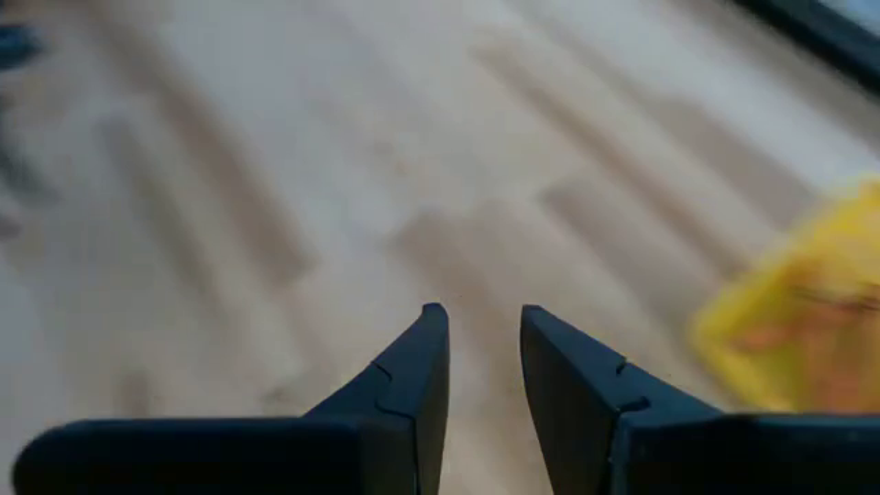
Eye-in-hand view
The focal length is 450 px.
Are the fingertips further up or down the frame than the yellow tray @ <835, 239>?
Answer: Down
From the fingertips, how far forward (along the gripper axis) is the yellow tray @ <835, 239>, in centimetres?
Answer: 12.2 centimetres
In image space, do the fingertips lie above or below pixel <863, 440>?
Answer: Above
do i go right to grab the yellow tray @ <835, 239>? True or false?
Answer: True
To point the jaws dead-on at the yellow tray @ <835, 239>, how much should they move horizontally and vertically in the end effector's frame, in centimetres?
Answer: 19.0 centimetres to the right / 2.2 centimetres down
